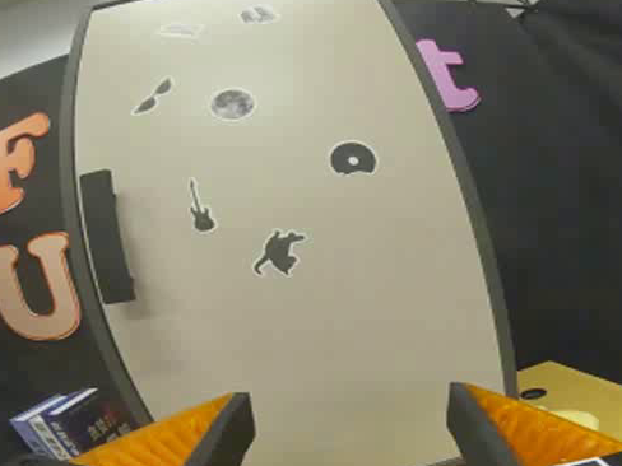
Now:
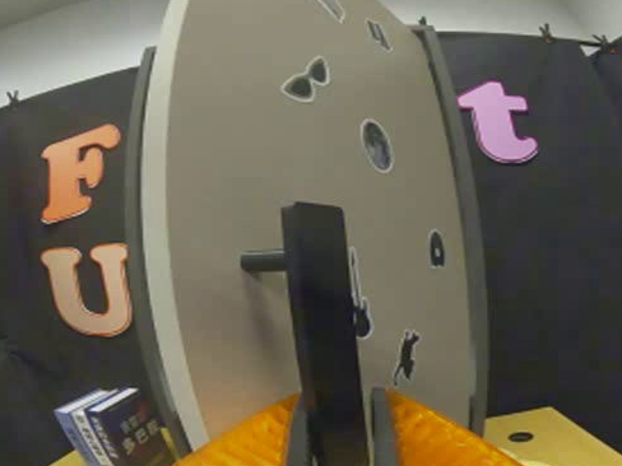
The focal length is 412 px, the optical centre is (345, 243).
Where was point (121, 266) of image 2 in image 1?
[62, 257]
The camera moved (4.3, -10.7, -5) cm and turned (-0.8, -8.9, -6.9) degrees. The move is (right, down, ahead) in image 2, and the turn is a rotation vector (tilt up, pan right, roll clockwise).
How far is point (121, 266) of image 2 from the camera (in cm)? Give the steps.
Same point in image 1: (62, 257)
Lens distortion: too large to triangulate
Depth ≈ 90.3 cm
